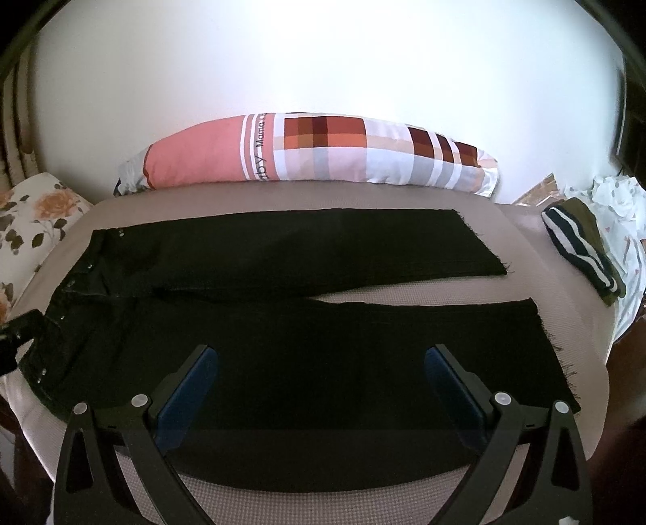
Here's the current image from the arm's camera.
Tell me which of the spot at pixel [357, 114] and the spot at pixel [265, 376] sits nearer to the lens.
the spot at pixel [265, 376]
Given the spot at pixel [487, 239] and the spot at pixel [262, 286], return the one farther from the camera.
the spot at pixel [487, 239]
How far does the camera sit from the spot at pixel [286, 305] in mm? Roughly is fine.
approx. 273 mm
depth from camera for the spot at pixel [265, 107]
I need it in mm. Roughly is fine.
approx. 482 mm
depth of the spot at pixel [149, 246]
I need it in mm. Roughly is fine.
approx. 345 mm
